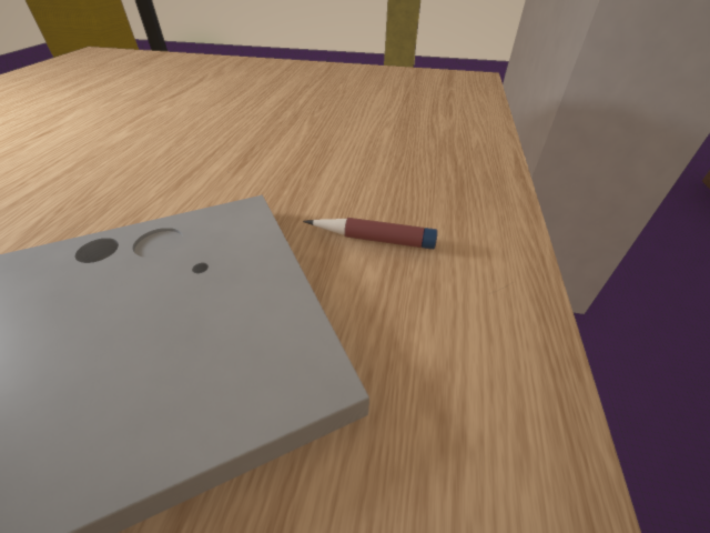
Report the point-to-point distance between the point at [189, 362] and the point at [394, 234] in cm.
Approx. 16.9 centimeters
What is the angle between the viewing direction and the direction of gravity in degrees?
Approx. 47°
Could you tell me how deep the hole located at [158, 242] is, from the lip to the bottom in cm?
Approx. 0.3 centimeters
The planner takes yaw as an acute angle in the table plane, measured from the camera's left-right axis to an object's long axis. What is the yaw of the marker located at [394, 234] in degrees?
Approx. 12°
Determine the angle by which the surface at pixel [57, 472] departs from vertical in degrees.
Approx. 90°
